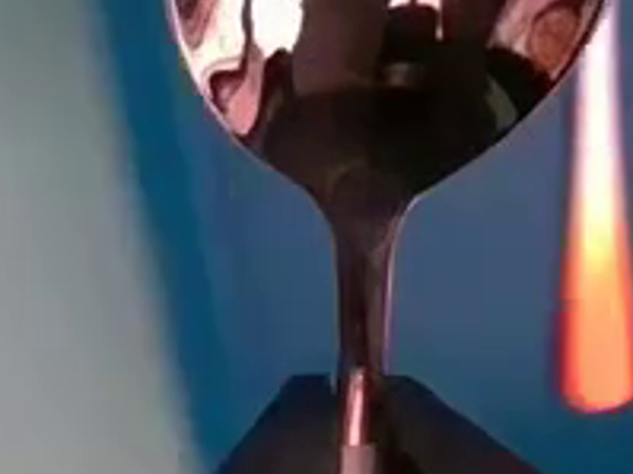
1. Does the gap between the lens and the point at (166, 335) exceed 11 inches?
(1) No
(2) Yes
1
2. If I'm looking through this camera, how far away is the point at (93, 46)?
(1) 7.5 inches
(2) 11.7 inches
1
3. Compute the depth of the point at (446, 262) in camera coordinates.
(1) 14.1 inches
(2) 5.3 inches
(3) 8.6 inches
3
